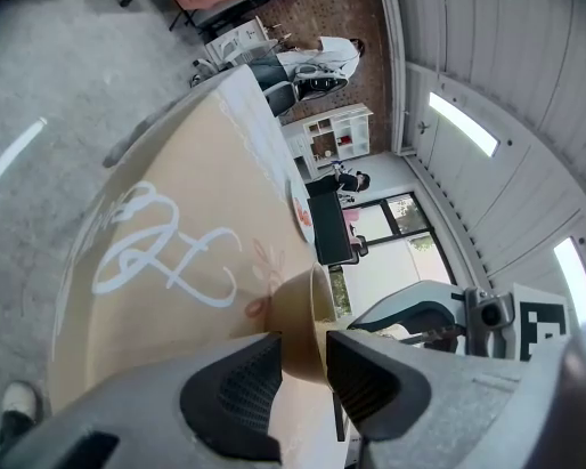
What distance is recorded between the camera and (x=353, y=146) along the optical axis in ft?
10.706

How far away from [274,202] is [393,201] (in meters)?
3.690

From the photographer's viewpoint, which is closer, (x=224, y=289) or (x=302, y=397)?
(x=224, y=289)

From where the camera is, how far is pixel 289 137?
107.27 inches

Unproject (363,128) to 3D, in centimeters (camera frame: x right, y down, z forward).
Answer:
(131.8, -208.0, 292.9)

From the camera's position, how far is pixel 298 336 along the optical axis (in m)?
0.103

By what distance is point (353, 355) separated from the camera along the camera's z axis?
0.067 metres

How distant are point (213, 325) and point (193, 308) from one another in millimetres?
17

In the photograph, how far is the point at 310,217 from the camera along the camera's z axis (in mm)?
461

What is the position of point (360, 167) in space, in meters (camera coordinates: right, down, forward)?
(1.493, -1.528, 3.584)

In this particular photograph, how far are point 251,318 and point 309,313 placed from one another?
0.049m

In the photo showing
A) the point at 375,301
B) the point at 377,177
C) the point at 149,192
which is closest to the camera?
the point at 149,192

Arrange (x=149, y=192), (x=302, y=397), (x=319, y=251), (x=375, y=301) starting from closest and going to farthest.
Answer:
(x=149, y=192)
(x=302, y=397)
(x=319, y=251)
(x=375, y=301)

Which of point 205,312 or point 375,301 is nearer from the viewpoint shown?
point 205,312

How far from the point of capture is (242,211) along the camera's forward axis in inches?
6.06

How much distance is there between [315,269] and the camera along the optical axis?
6.74 inches

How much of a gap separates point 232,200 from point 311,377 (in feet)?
0.492

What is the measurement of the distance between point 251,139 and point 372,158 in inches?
165.61

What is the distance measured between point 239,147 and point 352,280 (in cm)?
295.0

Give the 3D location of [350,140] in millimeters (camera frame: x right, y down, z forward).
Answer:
(1127, -1901, 3159)

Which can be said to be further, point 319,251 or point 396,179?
point 396,179

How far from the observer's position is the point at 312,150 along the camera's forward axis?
3.355 meters

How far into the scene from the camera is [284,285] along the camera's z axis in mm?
143
